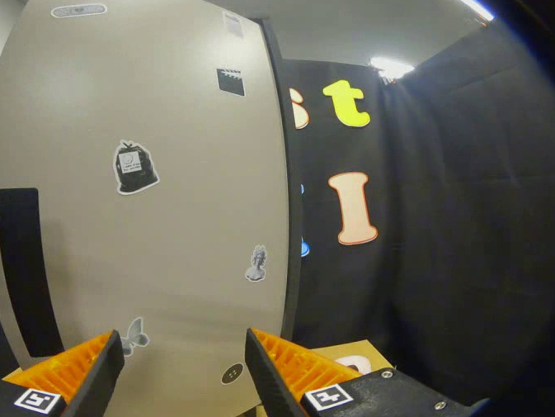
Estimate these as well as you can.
From point column 190, row 89 to the pale grey open cabinet door near column 138, row 200 it is 14.3 centimeters.
The depth of the pale grey open cabinet door near column 138, row 200 is 19.5 centimeters.
Straight-line distance, point column 359, row 168 to point column 396, row 242: 34.2 centimeters.
Of point column 359, row 207 and point column 190, row 89, the one farther from the camera is point column 359, row 207.
